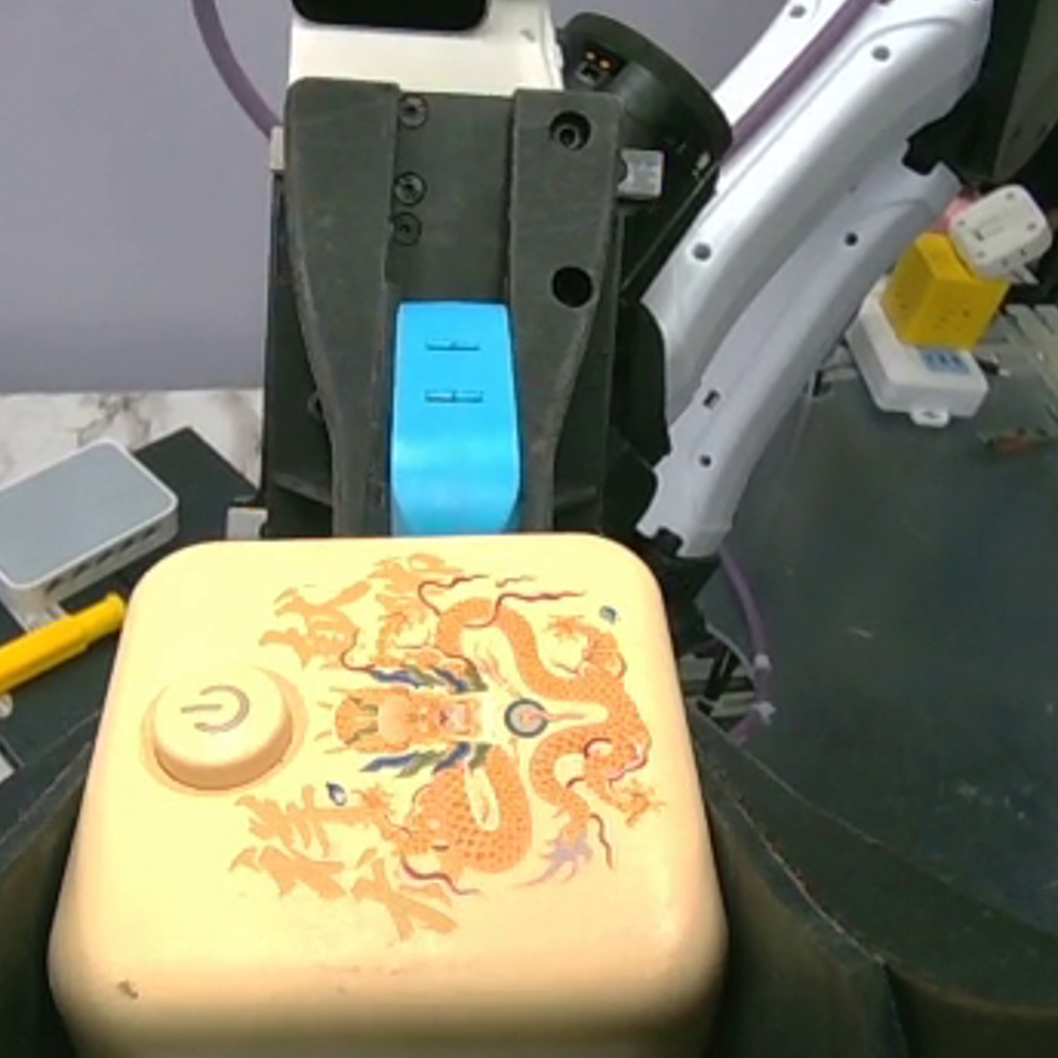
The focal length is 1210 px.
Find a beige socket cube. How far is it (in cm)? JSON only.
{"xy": [385, 951], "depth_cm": 9.5}
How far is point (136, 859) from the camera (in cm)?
10.1
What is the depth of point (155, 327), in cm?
79.4
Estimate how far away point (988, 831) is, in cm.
65.1
